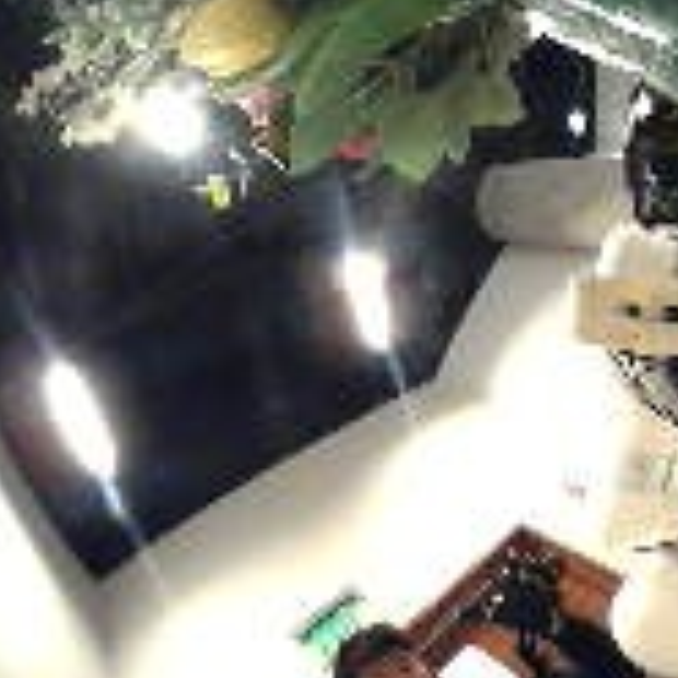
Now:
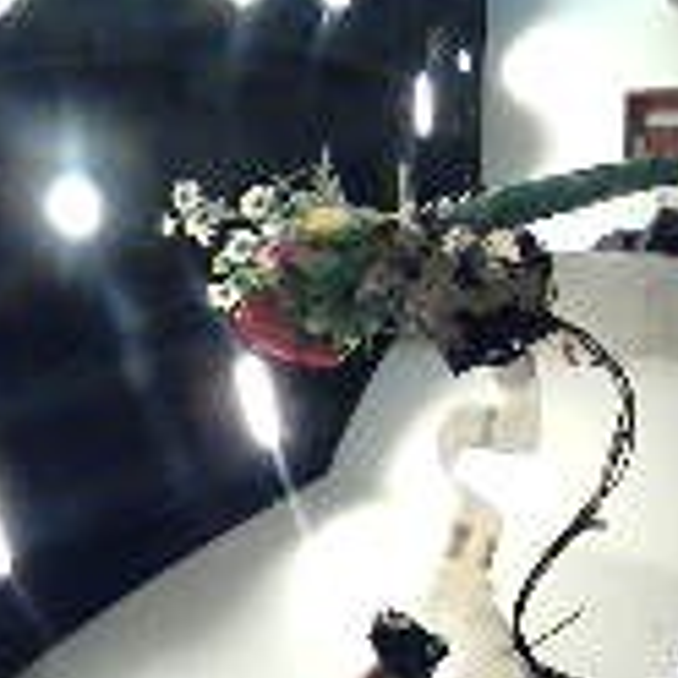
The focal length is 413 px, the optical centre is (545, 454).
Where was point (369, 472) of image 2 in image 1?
[477, 378]
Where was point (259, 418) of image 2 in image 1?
[370, 321]
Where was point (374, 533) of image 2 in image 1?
[481, 436]
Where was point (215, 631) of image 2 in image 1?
[322, 524]
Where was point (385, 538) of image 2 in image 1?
[492, 442]
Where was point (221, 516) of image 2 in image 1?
[330, 416]
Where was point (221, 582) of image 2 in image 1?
[329, 478]
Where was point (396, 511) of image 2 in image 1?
[503, 416]
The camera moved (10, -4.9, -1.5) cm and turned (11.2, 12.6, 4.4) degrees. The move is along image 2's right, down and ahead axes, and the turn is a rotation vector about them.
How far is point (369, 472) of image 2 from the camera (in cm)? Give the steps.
Match in image 1: (477, 378)
Lens distortion: too large to triangulate
Depth by eye ≈ 250.5 cm
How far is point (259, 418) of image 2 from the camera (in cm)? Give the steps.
Match in image 1: (370, 321)
Lens distortion: too large to triangulate
Depth by eye ≈ 210.9 cm
